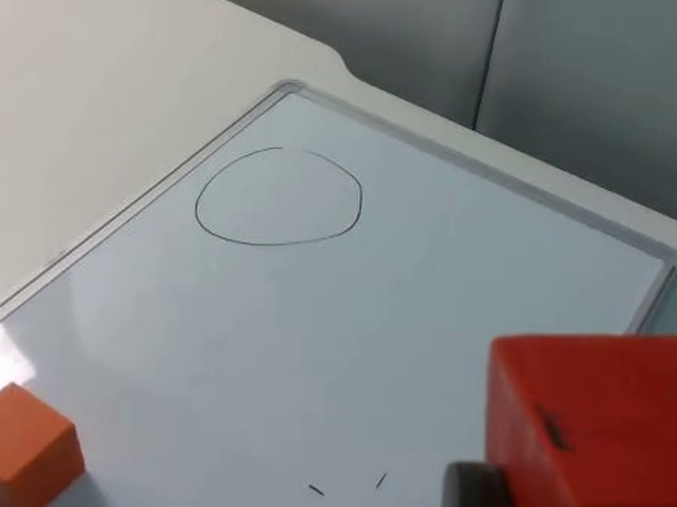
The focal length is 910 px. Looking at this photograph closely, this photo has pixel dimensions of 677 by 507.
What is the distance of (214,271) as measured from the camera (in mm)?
681

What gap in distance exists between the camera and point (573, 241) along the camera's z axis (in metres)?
0.74

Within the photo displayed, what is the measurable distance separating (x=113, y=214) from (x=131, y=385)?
0.558 ft

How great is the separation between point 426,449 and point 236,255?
21.3 centimetres

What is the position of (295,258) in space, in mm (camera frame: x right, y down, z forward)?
(-33, 3, 696)

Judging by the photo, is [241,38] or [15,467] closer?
[15,467]

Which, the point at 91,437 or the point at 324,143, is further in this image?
the point at 324,143

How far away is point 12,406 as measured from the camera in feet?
1.71

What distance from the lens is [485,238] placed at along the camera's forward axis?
73.1 centimetres

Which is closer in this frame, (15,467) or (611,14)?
(15,467)

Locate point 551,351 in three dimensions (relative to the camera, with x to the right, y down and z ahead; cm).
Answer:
(2.6, 1.2, 11.3)

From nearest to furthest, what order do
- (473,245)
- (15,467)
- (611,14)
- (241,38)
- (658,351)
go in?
(658,351)
(15,467)
(473,245)
(611,14)
(241,38)

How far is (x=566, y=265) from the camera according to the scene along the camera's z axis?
71.7cm

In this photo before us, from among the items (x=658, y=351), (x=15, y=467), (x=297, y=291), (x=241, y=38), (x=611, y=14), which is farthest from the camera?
(x=241, y=38)

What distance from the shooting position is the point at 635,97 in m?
0.81

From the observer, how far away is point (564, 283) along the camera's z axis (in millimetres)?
702

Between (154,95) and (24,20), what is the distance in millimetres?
176

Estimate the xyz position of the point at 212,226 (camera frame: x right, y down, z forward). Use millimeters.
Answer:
(-98, -21, 715)

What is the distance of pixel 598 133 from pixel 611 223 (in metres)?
0.13

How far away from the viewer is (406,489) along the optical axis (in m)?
0.56

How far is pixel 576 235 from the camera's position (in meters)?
0.74

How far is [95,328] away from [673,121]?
1.684 ft

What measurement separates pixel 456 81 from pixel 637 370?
835mm
